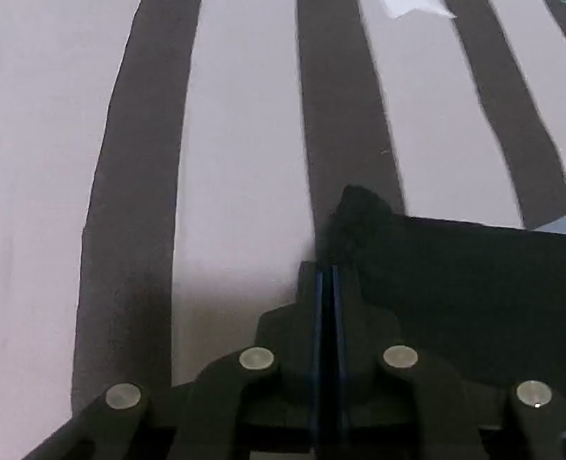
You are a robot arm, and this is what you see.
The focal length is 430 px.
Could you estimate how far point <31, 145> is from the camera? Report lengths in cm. It's roughly 20.1 cm from the lens.
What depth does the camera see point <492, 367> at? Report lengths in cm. The camera is 14.8 cm from point <492, 367>.
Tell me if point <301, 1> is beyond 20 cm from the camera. yes
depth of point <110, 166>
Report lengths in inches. Depth: 7.8 in.
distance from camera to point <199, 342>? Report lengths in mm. I'd estimate 167 mm.
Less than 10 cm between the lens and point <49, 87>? no
